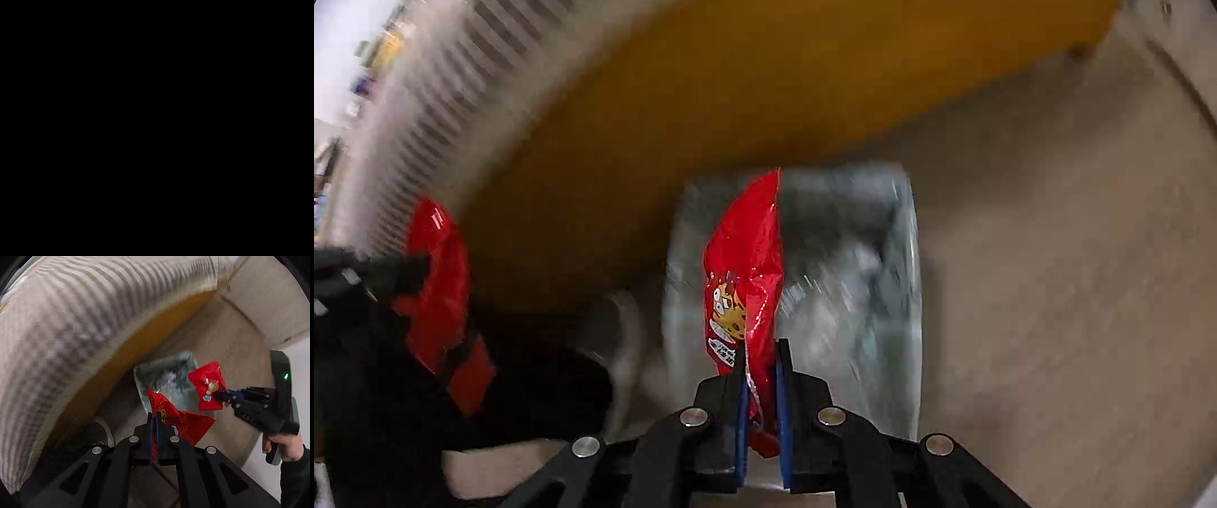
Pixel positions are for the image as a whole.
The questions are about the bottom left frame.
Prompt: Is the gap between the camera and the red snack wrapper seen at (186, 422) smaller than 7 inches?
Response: yes

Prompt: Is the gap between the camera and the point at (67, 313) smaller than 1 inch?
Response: no

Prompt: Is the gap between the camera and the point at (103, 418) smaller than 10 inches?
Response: no

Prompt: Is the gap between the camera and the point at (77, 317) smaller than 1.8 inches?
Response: no

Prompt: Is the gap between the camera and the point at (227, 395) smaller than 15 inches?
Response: yes

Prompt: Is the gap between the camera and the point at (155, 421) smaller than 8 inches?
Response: yes

